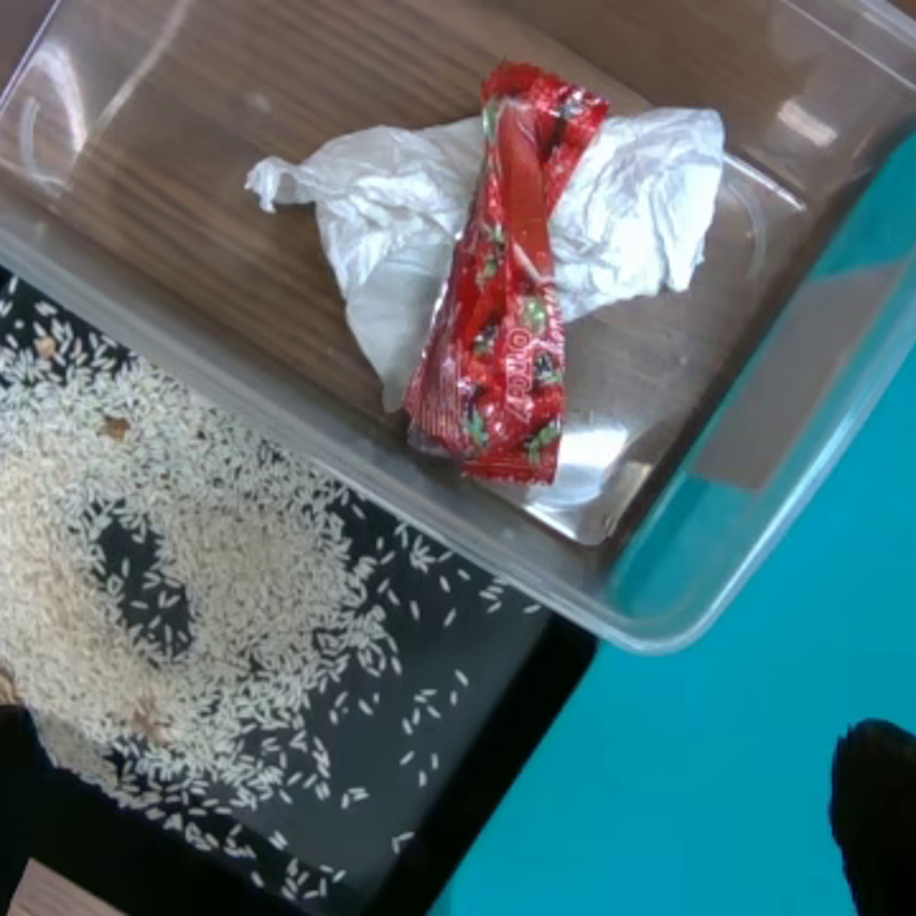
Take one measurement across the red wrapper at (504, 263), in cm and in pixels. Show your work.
Physical size ≈ 13.2 cm
Edge pixels: (475, 473), (532, 68)
Size in pixels = √((532 - 475)² + (473 - 68)²) = 409 px
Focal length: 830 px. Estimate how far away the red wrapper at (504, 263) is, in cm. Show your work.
Distance from the camera = focal length · physical size / size in pixels = 830 · 13.2 / 409 = 26.8 cm
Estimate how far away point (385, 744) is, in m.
0.324
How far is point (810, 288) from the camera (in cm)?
29.6
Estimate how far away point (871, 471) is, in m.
0.320
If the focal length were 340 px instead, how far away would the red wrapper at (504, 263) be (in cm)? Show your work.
Distance from the camera = focal length · physical size / size in pixels = 340 · 13.2 / 409 = 11.0 cm
